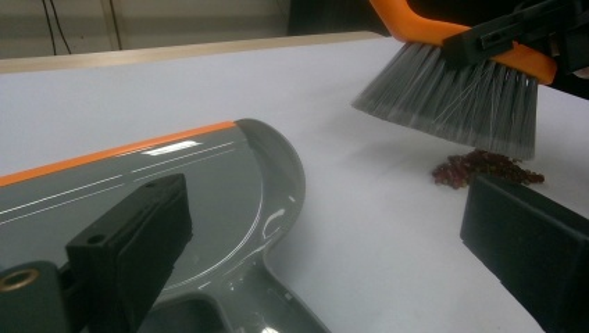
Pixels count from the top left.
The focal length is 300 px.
Query: Distance of the orange lip near (164, 139) from the lens? Round it.
Result: ~23 centimeters
Query: How far off is the point at (120, 292) from whoever took this picture? Round it.
Result: ~6 centimeters
Query: Along the optical axis, what's the offset from the point at (10, 235) to the point at (216, 158)? Round it.
Result: ~7 centimeters
Query: What's the camera's distance to the point at (277, 242)? Round it.
Result: ~17 centimeters
Query: Can you estimate how far the point at (357, 261) is from the orange lip near (164, 139)? Round it.
Result: ~17 centimeters
Query: which one closer to camera, the point at (357, 261) or the point at (335, 133)?
Result: The point at (357, 261)
